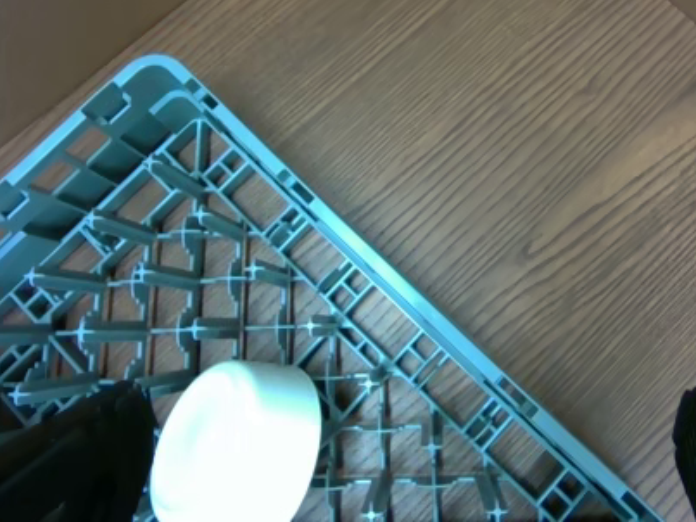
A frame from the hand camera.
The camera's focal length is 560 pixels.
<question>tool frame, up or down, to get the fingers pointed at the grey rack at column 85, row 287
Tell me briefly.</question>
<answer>It's down in the gripper's frame.</answer>
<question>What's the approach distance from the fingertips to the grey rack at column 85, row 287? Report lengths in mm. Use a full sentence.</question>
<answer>The fingertips would draw level with the grey rack at column 85, row 287 after a forward move of 296 mm.</answer>
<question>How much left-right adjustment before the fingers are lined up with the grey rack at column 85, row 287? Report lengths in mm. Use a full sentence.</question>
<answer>I need to move sideways to line up with the grey rack at column 85, row 287, and the move is 258 mm left.</answer>
